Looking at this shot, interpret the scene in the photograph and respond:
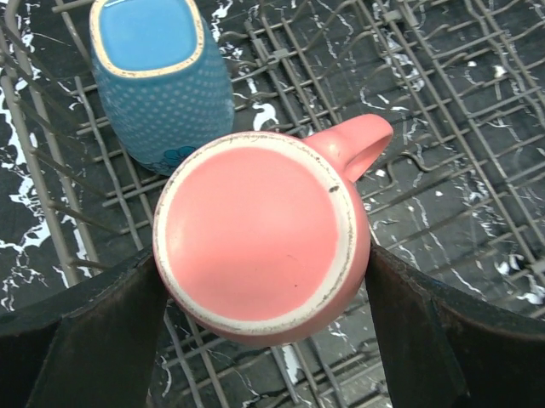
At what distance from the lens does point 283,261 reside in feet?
0.32

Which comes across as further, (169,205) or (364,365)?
(364,365)

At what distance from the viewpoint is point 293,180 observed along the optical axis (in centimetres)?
10.1

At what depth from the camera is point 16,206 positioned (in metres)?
0.26

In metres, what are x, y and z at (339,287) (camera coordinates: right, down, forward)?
(0.018, 0.022, 0.097)

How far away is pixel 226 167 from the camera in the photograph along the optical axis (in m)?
0.10

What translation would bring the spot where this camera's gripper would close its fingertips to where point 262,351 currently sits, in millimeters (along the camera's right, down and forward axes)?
(-5, 80, 96)

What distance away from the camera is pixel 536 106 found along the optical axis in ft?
1.00

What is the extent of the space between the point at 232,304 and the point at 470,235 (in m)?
0.24

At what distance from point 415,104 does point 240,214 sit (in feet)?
0.83

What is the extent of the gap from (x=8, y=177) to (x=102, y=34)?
15.8 centimetres

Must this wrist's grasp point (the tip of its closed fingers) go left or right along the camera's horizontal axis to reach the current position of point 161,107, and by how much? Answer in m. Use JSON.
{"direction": "left", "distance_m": 0.054}

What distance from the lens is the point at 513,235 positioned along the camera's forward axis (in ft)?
0.93

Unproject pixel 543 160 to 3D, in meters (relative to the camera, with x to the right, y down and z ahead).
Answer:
(0.225, -0.036, 0.300)

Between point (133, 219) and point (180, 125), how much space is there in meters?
0.09

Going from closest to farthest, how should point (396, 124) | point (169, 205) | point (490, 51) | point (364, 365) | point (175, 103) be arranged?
point (169, 205) → point (175, 103) → point (364, 365) → point (396, 124) → point (490, 51)

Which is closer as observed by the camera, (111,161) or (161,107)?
(161,107)

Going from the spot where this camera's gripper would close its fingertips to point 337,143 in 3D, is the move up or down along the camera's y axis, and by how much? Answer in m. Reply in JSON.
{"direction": "up", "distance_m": 0.039}

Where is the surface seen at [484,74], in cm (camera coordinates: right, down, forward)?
(18.4, -11.2, 31.5)

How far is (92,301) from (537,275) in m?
0.31

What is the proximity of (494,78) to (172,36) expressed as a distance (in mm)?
280

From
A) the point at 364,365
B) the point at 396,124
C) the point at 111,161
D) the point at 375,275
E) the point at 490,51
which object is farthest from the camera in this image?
the point at 490,51

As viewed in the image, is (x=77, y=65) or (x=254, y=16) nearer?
(x=77, y=65)

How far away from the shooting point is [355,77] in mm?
304

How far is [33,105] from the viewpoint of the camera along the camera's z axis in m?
0.28

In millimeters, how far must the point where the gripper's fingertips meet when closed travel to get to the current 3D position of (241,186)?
54

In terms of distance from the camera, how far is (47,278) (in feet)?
0.81
